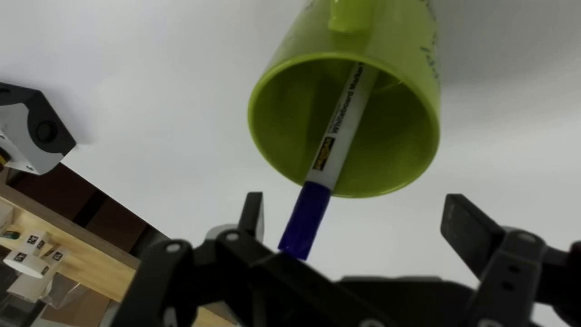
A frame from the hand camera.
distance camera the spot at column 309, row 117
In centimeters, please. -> ~21 cm
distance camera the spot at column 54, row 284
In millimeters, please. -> ~1811 mm
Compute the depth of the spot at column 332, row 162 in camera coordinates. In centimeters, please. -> ~17 cm
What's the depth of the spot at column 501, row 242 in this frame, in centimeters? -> ~12 cm
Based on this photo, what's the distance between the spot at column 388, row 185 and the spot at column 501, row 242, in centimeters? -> ~6 cm
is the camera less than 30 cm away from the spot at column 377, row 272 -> nope
